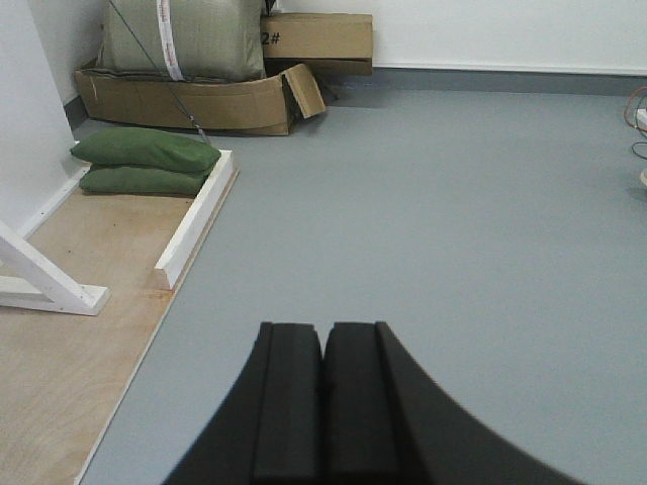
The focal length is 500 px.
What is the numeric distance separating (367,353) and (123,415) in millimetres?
1114

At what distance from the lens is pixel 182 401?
110.3 centimetres

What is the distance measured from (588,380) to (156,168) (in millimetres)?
1408

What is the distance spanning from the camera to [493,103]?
2.349m

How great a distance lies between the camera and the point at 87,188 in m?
1.736

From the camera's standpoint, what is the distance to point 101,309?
1.317 metres

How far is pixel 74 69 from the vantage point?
84.65 inches

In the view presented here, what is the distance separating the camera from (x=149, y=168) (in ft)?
5.585

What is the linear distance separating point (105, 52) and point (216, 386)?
4.726ft

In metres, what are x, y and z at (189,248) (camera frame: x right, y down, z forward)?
(-0.393, 0.068, 1.478)

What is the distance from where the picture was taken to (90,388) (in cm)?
112.4

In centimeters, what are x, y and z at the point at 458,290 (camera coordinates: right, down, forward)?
(37.4, 17.9, 136.8)

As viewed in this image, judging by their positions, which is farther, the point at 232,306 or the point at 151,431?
the point at 232,306

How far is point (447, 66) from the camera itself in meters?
2.415

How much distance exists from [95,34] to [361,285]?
69.89 inches

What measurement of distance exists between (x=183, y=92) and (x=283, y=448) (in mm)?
2084

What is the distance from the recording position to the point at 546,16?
2225 mm

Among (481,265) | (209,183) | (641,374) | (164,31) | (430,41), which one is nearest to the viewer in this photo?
(641,374)

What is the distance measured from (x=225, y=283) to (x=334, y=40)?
4.068ft

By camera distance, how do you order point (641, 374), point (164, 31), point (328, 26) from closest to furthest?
1. point (641, 374)
2. point (164, 31)
3. point (328, 26)

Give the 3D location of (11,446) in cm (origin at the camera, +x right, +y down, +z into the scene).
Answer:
(-63.0, 45.0, 101.4)

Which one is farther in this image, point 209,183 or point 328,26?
point 328,26

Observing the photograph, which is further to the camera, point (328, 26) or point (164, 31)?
point (328, 26)
